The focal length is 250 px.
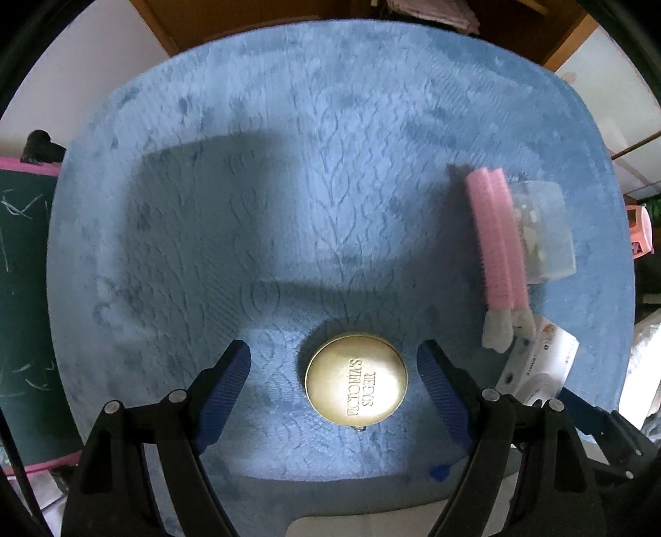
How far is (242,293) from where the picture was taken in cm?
13.2

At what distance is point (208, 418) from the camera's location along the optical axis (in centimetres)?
6.6

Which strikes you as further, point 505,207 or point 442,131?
point 442,131

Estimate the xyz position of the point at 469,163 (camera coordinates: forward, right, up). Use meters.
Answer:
(0.133, 0.088, 0.072)

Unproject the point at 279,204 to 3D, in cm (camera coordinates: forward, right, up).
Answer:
(13.4, -2.9, 3.9)

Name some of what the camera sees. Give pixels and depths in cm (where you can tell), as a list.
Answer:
- round gold tin (356, 385): 11.6 cm
- green chalkboard (21, 290)
- blue fluffy mat (288, 206): 13.3 cm

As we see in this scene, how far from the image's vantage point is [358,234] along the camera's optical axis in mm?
132

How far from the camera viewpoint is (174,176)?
13.5cm

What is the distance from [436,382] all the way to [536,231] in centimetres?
12.8

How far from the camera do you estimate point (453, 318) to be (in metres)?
0.13

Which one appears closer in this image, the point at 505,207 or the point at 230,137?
the point at 505,207

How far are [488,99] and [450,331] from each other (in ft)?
0.58

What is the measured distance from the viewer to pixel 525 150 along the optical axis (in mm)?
132

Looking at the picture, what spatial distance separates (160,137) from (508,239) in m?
0.24

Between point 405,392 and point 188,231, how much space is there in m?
0.15

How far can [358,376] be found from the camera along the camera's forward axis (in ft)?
0.38

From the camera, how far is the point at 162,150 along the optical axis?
5.36 inches

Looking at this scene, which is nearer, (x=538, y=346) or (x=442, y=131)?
(x=538, y=346)
